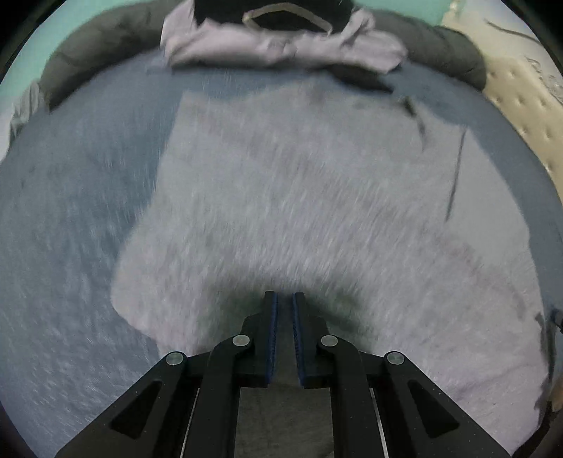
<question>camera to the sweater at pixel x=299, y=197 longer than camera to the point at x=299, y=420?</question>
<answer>yep</answer>
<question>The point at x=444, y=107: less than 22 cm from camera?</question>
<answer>nope</answer>
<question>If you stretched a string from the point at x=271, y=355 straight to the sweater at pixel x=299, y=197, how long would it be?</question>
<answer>around 10.0 cm</answer>
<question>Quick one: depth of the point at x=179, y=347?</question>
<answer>around 10.3 cm</answer>
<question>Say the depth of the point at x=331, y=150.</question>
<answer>around 16.8 cm</answer>
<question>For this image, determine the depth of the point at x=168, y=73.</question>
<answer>around 25.0 cm</answer>
